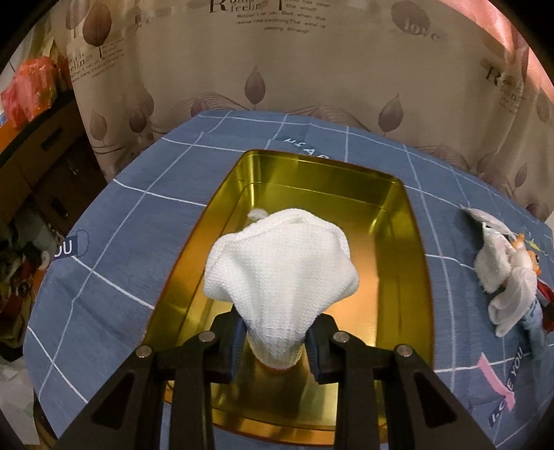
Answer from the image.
* **the open gold tin @ 408,243 z distance from camera:** 160 millimeters.
* **the white waffle-knit cloth @ 280,272 z-depth:** 92 millimeters.
* **camera range to pixel 288,116:** 375 millimeters.
